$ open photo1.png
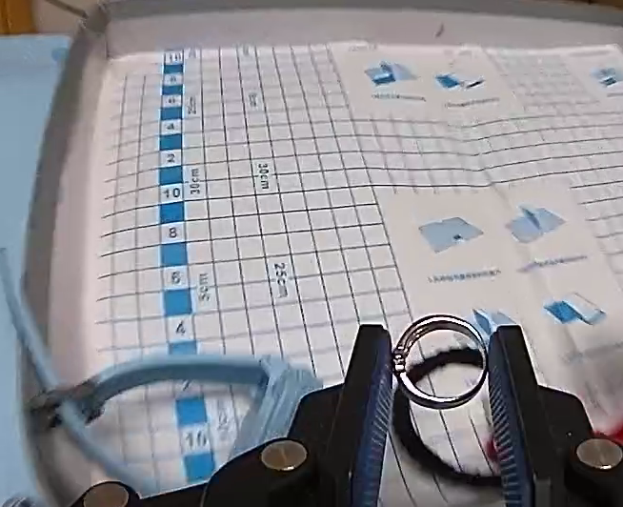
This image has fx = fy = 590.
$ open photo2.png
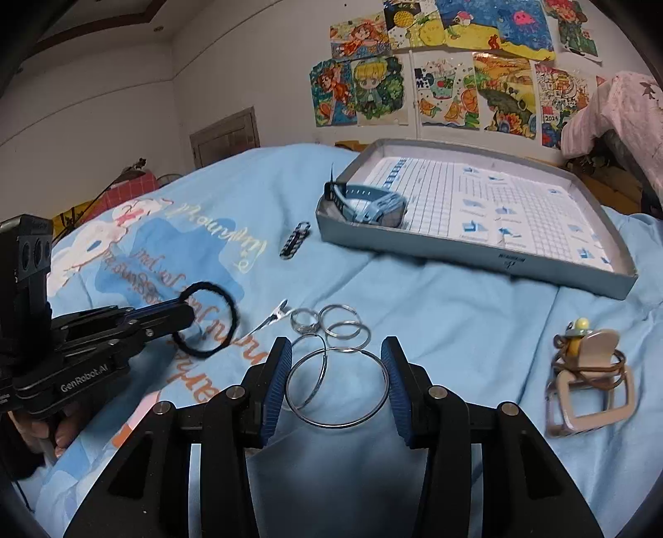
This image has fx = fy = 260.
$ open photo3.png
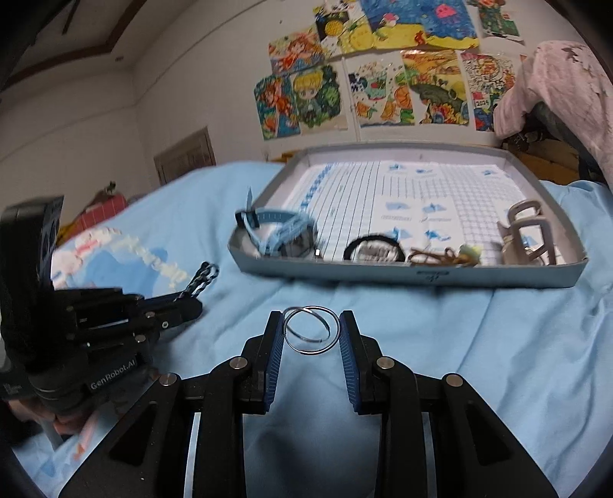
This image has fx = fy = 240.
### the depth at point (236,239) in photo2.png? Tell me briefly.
Somewhere near 26.1 cm.

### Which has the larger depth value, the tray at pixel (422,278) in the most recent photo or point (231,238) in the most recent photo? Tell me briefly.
I think point (231,238) in the most recent photo.

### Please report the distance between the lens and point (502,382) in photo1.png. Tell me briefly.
Roughly 10.1 cm from the viewpoint.

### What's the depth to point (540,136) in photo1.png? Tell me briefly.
Somewhere near 27.5 cm.

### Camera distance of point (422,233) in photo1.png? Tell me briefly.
23.3 cm.

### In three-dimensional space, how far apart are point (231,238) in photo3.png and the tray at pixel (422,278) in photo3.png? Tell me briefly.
17.2 cm

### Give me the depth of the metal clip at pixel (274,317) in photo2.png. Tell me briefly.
Close to 18.2 cm.

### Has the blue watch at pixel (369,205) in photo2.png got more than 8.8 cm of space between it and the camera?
Yes

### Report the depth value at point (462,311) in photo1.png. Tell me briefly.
That's 21.4 cm.

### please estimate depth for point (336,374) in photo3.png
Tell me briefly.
11.9 cm, roughly.

